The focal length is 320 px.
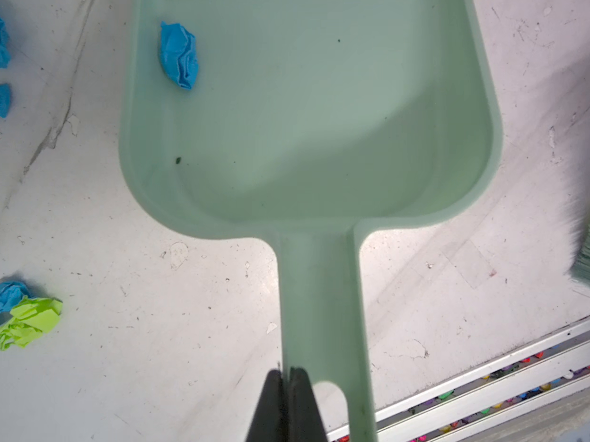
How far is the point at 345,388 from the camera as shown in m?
0.097

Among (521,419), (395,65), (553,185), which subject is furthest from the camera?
(521,419)

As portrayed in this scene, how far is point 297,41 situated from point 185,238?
5.02 inches

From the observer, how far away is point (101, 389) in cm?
23.9

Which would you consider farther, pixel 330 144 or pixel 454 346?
pixel 454 346

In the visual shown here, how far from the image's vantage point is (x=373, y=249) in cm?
21.3

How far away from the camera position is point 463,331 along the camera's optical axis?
236 mm

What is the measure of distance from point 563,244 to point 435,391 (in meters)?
0.136

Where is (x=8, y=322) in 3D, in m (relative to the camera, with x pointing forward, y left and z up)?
(0.206, 0.185, -0.061)

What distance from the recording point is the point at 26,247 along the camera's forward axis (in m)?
0.203

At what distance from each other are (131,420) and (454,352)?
24.9 cm

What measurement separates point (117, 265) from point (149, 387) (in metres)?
0.094

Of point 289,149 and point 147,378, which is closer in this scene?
point 289,149

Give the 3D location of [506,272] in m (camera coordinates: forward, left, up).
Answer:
(0.223, -0.144, -0.032)

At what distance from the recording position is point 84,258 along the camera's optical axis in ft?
0.679

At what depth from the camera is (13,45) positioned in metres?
0.168

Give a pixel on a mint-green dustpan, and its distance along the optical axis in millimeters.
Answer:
[310, 100], 156 millimeters

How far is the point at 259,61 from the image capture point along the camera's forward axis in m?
0.161
